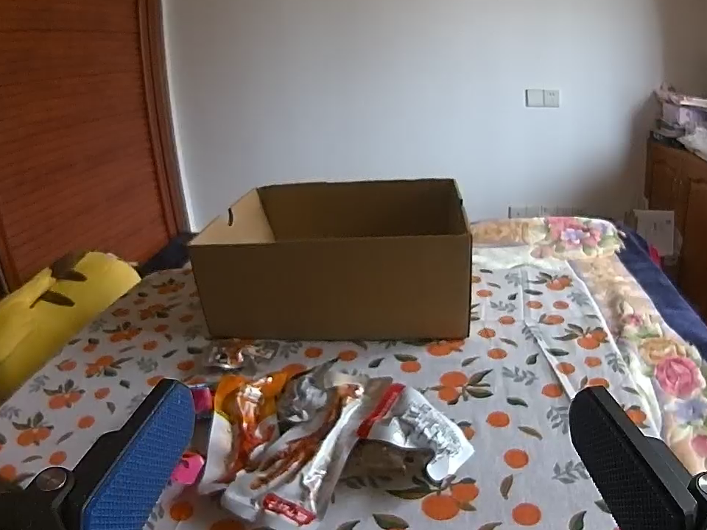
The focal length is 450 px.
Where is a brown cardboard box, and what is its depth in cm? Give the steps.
Location: (355, 259)
Opposite edges: (192, 262), (471, 258)
Apparent size = sqrt((471 - 192)^2 + (262 - 258)^2) = 279 px
True size: about 29.6 cm
Distance = focal length * true size / apparent size = 450 * 29.6 / 279 = 47.7 cm
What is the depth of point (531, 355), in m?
0.45
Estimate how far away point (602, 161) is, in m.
2.10
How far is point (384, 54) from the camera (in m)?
2.04
